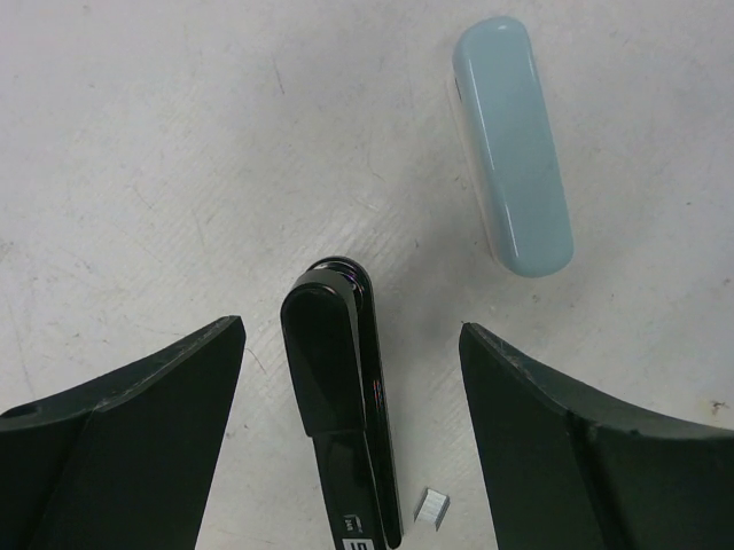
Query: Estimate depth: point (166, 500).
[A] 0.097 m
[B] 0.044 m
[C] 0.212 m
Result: A
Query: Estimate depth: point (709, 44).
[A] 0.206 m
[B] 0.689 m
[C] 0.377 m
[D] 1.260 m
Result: A
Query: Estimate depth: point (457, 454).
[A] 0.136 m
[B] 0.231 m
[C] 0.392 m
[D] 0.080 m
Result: B
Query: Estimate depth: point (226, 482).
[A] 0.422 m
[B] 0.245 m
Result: B
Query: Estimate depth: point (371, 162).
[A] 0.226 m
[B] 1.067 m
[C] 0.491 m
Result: A
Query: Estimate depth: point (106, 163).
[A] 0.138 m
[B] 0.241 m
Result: B
